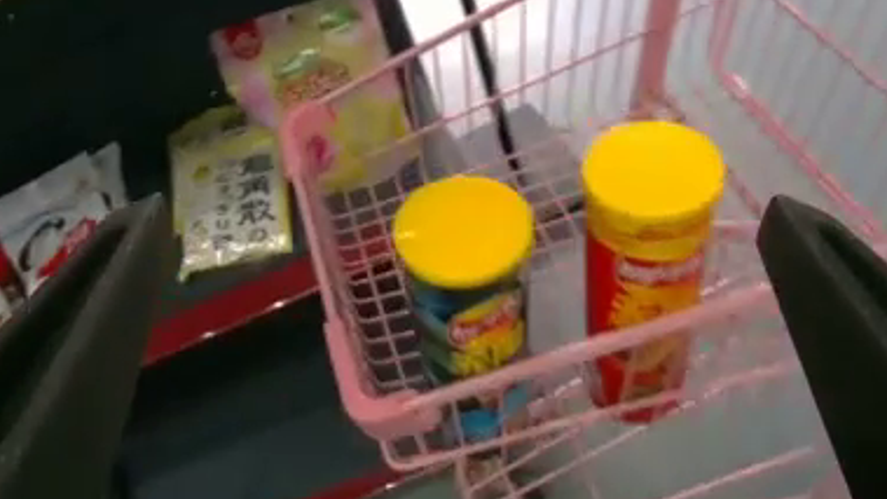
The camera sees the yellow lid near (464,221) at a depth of 381 millimeters.
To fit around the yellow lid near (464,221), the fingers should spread 67 millimeters.
